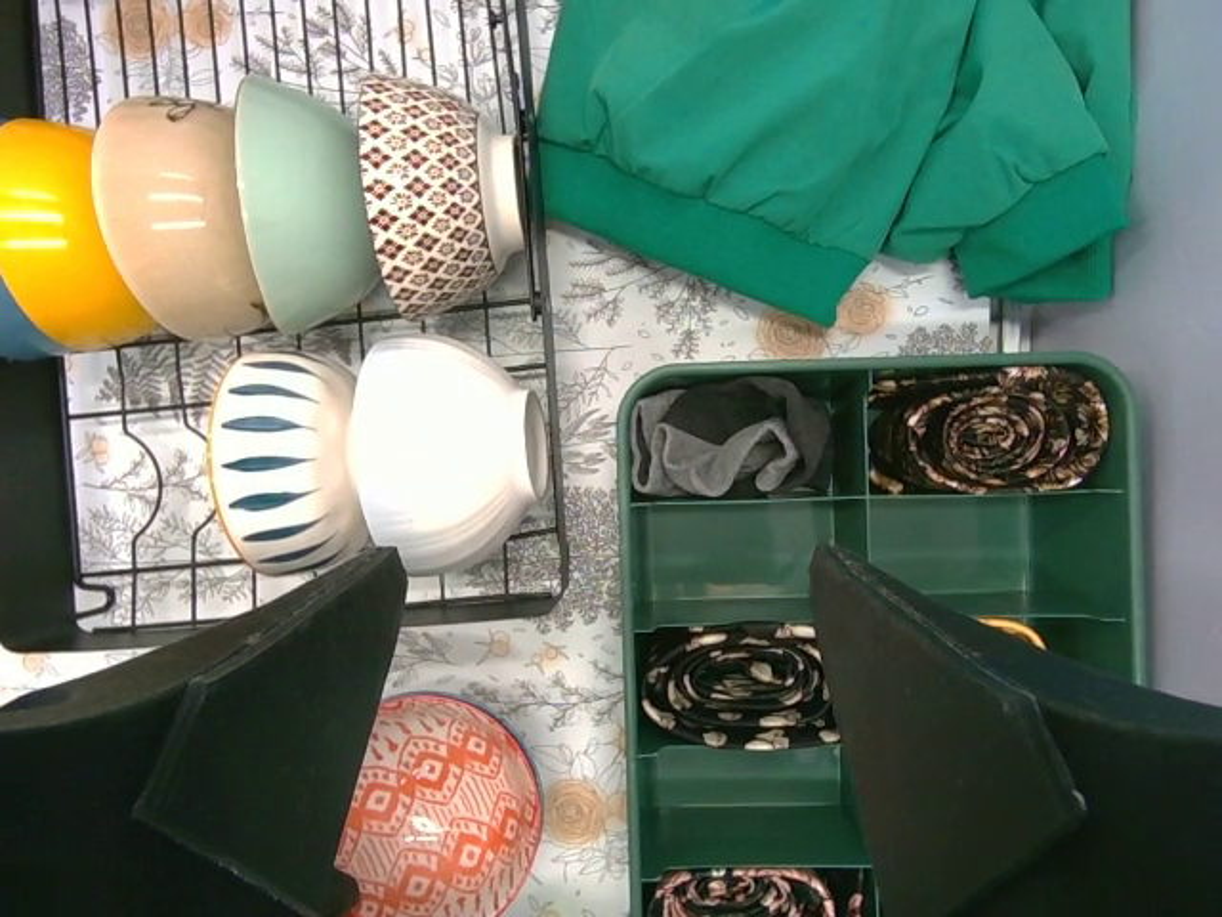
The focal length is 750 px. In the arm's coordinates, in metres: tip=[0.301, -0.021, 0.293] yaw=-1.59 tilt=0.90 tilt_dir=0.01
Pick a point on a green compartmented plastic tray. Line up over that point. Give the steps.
Green compartmented plastic tray: pixel (1051, 562)
Going straight down, the gripper lands at: (629, 522)
Error right in the image ≈ 0.225 m
Error up in the image ≈ -0.025 m
Image right, in the arm's axes = (cos(yaw), sin(yaw)) = (cos(-1.59), sin(-1.59)) = (-0.019, -1.000)
Image up, in the arm's axes = (-sin(yaw), cos(yaw)) = (1.000, -0.019)
Move = error right × image right + error up × image up = 0.225 × (-0.019, -1.000) + (-0.025) × (1.000, -0.019) = (-0.029, -0.225) m
Goal = tip + move = (0.301, -0.021) + (-0.029, -0.225) = (0.272, -0.246) m
Length of the move = √((-0.029)² + (-0.225)²) = 0.227 m
Lined up already (within 0.02 m)? 0.227 ≥ 0.02, so no
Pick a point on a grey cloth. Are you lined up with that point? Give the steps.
Grey cloth: pixel (749, 434)
Going straight down, the gripper lands at: (629, 522)
Error right in the image ≈ 0.056 m
Error up in the image ≈ 0.041 m
Image right, in the arm's axes = (cos(yaw), sin(yaw)) = (cos(-1.59), sin(-1.59)) = (-0.019, -1.000)
Image up, in the arm's axes = (-sin(yaw), cos(yaw)) = (1.000, -0.019)
Move = error right × image right + error up × image up = 0.056 × (-0.019, -1.000) + 0.041 × (1.000, -0.019) = (0.040, -0.057) m
Goal = tip + move = (0.301, -0.021) + (0.040, -0.057) = (0.341, -0.078) m
Length of the move = √(0.040² + (-0.057)²) = 0.070 m
Lined up (within 0.02 m)? 0.070 ≥ 0.02, so no
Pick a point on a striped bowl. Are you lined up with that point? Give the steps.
Striped bowl: pixel (287, 501)
Going straight down, the gripper lands at: (629, 522)
Error right in the image ≈ -0.147 m
Error up in the image ≈ 0.010 m
Image right, in the arm's axes = (cos(yaw), sin(yaw)) = (cos(-1.59), sin(-1.59)) = (-0.019, -1.000)
Image up, in the arm's axes = (-sin(yaw), cos(yaw)) = (1.000, -0.019)
Move = error right × image right + error up × image up = -0.147 × (-0.019, -1.000) + 0.010 × (1.000, -0.019) = (0.013, 0.147) m
Goal = tip + move = (0.301, -0.021) + (0.013, 0.147) = (0.314, 0.126) m
Length of the move = √(0.013² + 0.147²) = 0.148 m
Lined up (within 0.02 m)? 0.148 ≥ 0.02, so no
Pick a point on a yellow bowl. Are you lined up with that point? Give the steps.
Yellow bowl: pixel (58, 268)
Going straight down, the gripper lands at: (629, 522)
Error right in the image ≈ -0.258 m
Error up in the image ≈ 0.115 m
Image right, in the arm's axes = (cos(yaw), sin(yaw)) = (cos(-1.59), sin(-1.59)) = (-0.019, -1.000)
Image up, in the arm's axes = (-sin(yaw), cos(yaw)) = (1.000, -0.019)
Move = error right × image right + error up × image up = -0.258 × (-0.019, -1.000) + 0.115 × (1.000, -0.019) = (0.120, 0.256) m
Goal = tip + move = (0.301, -0.021) + (0.120, 0.256) = (0.421, 0.235) m
Length of the move = √(0.120² + 0.256²) = 0.283 m
Lined up (within 0.02 m)? 0.283 ≥ 0.02, so no
